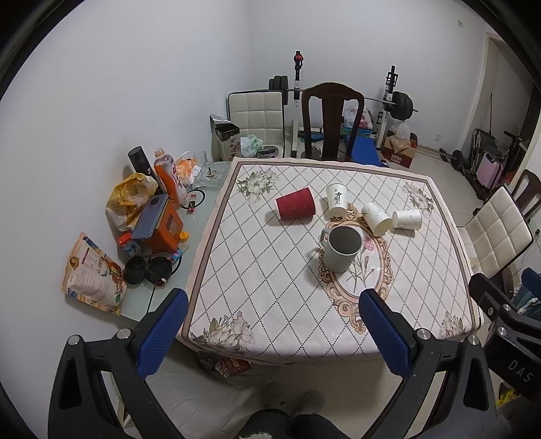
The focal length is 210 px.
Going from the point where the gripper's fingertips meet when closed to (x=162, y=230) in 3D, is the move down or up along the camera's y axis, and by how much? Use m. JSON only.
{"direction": "up", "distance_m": 0.029}

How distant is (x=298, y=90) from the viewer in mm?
1712

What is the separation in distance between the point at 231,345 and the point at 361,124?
221.6cm

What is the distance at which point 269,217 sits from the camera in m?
0.63

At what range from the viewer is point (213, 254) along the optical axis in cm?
56.0

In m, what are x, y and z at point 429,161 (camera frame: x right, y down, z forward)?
(2.093, -0.891, 2.072)

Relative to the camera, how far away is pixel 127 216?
506 mm

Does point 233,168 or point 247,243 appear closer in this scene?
point 247,243

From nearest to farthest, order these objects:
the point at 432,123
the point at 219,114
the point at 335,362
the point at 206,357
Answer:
1. the point at 335,362
2. the point at 206,357
3. the point at 219,114
4. the point at 432,123

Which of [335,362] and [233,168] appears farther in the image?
[233,168]

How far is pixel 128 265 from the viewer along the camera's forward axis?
1.709 ft

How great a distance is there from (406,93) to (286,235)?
2.46 meters

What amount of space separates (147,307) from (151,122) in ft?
2.08

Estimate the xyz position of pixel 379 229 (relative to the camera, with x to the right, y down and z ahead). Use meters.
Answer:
(0.308, 0.004, 0.542)

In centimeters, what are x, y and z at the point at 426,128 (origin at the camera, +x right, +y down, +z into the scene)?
(205.4, -132.3, 194.2)

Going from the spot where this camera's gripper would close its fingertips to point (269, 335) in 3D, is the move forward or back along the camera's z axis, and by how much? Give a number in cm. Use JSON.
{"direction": "forward", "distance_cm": 29.0}

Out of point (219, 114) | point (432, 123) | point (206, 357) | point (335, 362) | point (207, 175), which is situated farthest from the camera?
point (432, 123)

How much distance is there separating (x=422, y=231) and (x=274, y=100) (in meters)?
1.24

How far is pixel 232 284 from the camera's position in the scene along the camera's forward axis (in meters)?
0.50

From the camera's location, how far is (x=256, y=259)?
1.791 ft

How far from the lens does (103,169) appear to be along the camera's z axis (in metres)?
0.43

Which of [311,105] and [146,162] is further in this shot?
[311,105]

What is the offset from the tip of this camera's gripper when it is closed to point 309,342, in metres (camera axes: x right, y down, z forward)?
(0.082, 0.220, 0.275)

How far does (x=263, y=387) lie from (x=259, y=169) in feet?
3.46

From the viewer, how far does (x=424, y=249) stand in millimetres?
527

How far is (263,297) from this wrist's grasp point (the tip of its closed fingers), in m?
0.37

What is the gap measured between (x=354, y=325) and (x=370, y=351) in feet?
0.26
